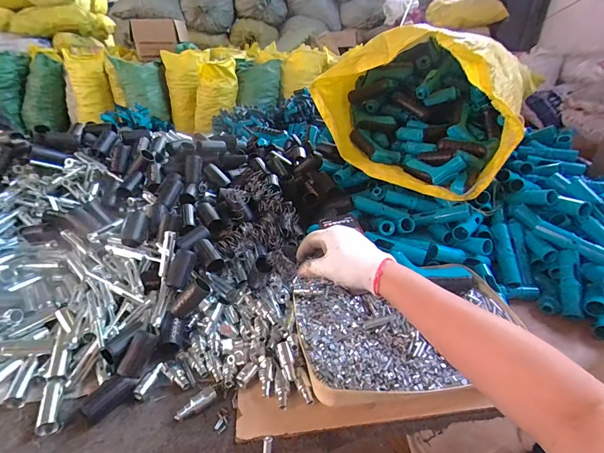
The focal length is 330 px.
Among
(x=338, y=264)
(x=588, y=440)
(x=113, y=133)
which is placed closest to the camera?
(x=588, y=440)

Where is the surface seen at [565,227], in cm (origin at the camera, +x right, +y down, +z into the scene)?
(53.5, 0.1, 67.2)

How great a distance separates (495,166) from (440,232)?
16.1 cm

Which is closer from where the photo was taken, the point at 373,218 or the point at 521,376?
the point at 521,376

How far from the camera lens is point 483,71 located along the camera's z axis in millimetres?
598

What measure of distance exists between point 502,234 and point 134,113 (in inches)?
101.08

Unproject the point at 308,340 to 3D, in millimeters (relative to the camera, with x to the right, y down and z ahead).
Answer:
(10, 167, 487)

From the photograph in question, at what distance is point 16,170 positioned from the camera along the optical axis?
72.5 centimetres

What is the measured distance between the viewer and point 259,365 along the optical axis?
48.6cm

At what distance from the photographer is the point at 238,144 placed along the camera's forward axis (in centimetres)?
86.9

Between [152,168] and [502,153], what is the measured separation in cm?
72.8

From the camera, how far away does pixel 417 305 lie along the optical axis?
0.367m

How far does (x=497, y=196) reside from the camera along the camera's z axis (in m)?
0.752

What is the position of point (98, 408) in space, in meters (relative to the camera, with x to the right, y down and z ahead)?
(-0.263, 0.235, 0.428)

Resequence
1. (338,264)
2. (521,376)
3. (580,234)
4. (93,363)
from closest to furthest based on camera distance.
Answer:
(521,376) < (338,264) < (93,363) < (580,234)

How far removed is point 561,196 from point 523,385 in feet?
1.994

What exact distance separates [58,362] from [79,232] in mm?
255

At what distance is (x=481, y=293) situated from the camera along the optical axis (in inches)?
23.22

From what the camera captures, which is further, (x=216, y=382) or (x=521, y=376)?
(x=216, y=382)

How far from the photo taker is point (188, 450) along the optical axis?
411 mm

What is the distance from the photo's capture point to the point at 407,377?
1.448ft

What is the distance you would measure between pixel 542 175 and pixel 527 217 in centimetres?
23.5

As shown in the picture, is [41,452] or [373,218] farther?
[373,218]
